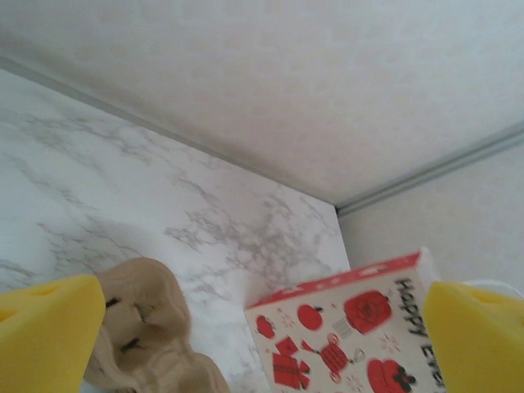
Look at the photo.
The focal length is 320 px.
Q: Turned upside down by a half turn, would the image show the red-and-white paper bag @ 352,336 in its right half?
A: no
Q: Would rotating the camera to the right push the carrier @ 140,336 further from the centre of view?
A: yes
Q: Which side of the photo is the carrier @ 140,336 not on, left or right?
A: right
